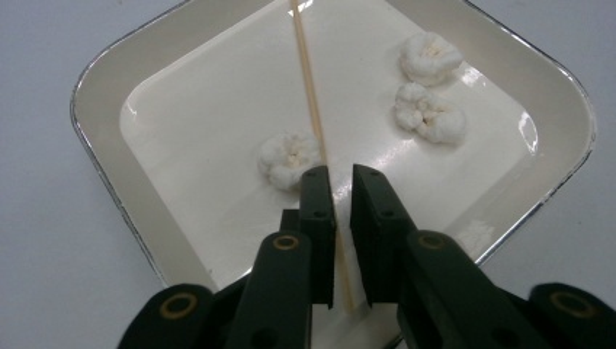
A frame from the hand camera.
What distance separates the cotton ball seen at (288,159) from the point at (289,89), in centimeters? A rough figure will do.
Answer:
Approximately 4 cm.
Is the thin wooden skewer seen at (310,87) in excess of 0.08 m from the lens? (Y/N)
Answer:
Y.
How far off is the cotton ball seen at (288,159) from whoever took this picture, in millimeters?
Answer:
Approximately 115 mm.
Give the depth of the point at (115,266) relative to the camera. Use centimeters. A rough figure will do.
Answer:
Approximately 11 cm.
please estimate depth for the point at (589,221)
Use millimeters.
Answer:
Approximately 110 mm.
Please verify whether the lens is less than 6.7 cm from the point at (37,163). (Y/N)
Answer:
N.
